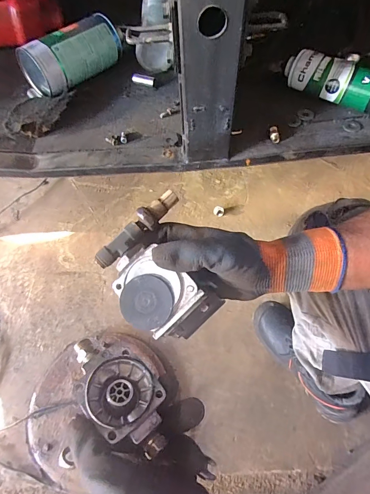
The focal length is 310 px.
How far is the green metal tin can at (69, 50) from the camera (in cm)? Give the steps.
Edge pixels: (24, 77), (118, 34)
Real span ~ 19.9 cm
Apparent span = sqrt((118 - 24)**2 + (77 - 34)**2) = 103 px
Depth = focal length * real span / apparent span = 310 * 19.9 / 103 = 59.9 cm
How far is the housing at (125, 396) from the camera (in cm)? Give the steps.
Edge pixels: (116, 333), (116, 444)
Real span ~ 9.6 cm
Apparent span = 444 - 333 = 111 px
Depth = focal length * real span / apparent span = 310 * 9.6 / 111 = 26.8 cm
